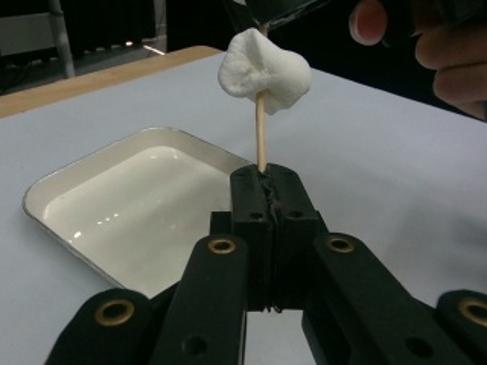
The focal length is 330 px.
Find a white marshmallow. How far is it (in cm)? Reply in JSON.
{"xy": [262, 70], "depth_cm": 10.7}
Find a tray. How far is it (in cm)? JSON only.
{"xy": [32, 199], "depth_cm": 23.1}
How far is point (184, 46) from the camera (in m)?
1.365
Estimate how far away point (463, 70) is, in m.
0.166
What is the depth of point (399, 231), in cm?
26.3
